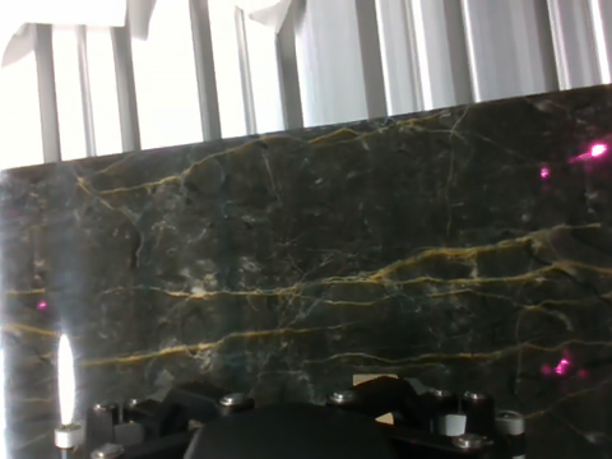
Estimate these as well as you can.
the surface at (508, 347) camera range ... 257 mm
the surface at (176, 56)–the surface at (235, 134) distance ... 48 mm
the surface at (176, 56) distance to camera ... 278 mm
Distance (the surface at (557, 256), the surface at (19, 204)) ... 253 mm
